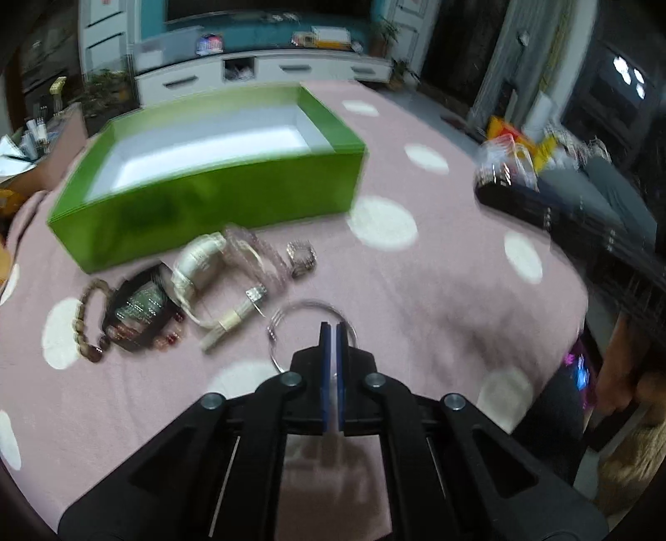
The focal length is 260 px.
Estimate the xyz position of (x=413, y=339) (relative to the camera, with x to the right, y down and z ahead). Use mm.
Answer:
(60, 56, 177)

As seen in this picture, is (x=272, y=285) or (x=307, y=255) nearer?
(x=272, y=285)

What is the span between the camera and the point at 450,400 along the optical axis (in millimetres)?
67

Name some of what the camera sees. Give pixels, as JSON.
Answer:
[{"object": "thin silver bangle", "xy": [291, 316]}]

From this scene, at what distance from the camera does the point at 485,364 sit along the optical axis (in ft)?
0.555

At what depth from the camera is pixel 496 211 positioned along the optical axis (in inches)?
4.01

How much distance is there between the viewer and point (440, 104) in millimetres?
2179

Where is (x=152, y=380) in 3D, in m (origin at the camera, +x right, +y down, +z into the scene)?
(-0.121, 0.079, 0.127)

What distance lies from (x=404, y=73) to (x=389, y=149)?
8.454 feet

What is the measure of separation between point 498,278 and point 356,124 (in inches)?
12.87

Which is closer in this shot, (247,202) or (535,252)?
(247,202)

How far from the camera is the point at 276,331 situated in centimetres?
16.7

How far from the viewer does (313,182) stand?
0.195 m

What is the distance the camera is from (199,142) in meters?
0.293

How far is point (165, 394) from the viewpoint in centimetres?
12.5

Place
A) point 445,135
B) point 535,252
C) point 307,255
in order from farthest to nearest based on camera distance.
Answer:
point 445,135, point 535,252, point 307,255

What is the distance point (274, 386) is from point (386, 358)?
0.109 meters

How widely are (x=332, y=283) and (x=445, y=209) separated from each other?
176 mm
